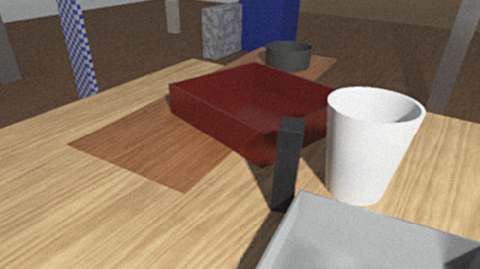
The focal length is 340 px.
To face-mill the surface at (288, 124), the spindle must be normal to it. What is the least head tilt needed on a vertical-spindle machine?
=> approx. 0°
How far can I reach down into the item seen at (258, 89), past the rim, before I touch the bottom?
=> approx. 5 cm
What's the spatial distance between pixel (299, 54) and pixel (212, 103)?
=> approx. 25 cm
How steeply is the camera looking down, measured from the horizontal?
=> approx. 29°
